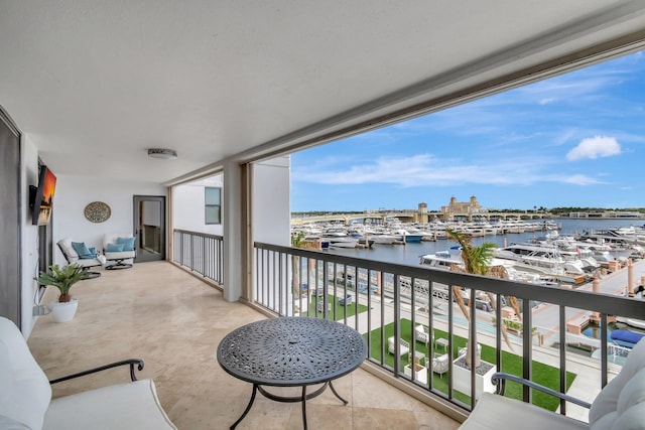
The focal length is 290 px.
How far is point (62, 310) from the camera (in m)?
3.71
